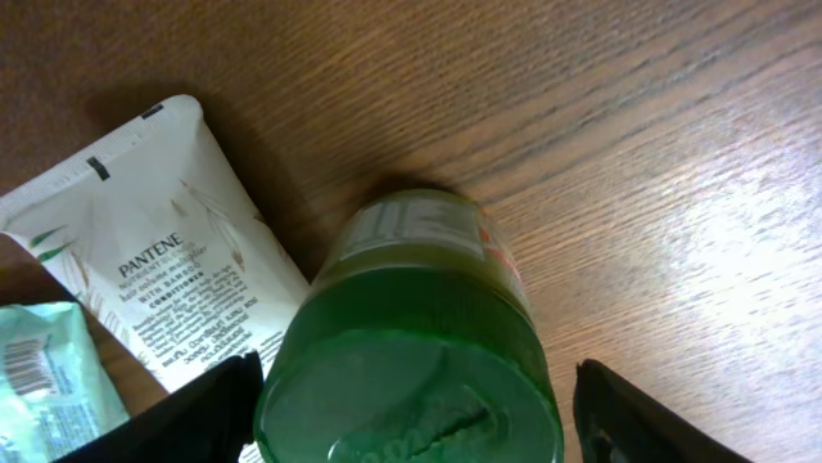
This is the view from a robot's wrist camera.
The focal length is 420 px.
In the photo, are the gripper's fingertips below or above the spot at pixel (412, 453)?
above
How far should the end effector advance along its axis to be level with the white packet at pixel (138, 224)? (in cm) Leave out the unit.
5.3
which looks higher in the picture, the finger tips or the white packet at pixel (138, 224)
the white packet at pixel (138, 224)
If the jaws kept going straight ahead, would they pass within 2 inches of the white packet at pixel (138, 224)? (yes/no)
no
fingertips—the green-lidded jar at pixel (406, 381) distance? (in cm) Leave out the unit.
1.8
